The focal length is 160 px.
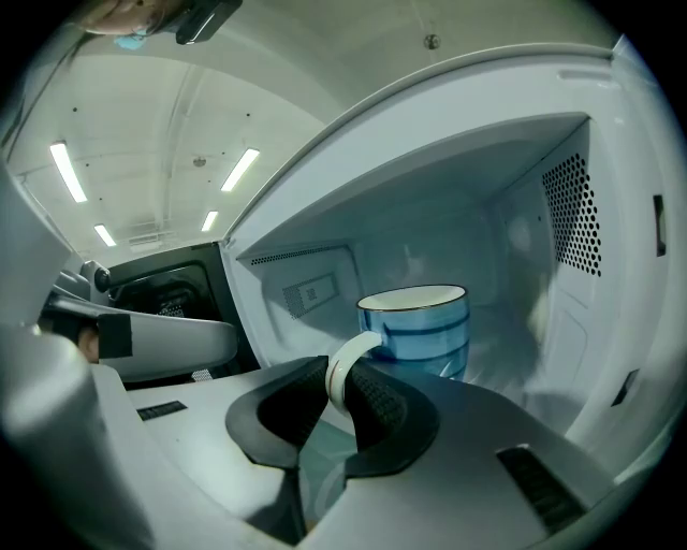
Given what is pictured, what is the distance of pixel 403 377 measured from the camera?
0.229 ft

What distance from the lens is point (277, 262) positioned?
223mm

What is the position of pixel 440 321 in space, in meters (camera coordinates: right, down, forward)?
(0.061, 0.029, 0.091)

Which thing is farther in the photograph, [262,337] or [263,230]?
[262,337]

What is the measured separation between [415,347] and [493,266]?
23.8 centimetres

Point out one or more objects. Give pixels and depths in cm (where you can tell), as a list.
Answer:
- white handle [341,376]: 9.3 cm
- vented side wall [569,215]
- blue striped cup [424,329]: 9.3 cm

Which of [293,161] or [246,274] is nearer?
[293,161]

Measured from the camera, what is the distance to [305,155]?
78mm

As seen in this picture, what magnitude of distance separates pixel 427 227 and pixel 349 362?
0.857ft

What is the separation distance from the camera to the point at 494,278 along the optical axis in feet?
0.698

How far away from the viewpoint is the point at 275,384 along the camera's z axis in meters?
0.063

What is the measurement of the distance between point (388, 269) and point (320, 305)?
0.159 meters

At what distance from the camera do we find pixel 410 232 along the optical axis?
0.282 m

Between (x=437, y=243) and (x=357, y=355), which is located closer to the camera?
(x=357, y=355)

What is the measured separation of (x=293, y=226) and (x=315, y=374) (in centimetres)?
10.2

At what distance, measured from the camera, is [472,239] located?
0.719 ft

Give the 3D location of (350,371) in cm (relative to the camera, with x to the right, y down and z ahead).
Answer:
(0.5, 5.9, 9.3)

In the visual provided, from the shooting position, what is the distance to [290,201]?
9.4cm
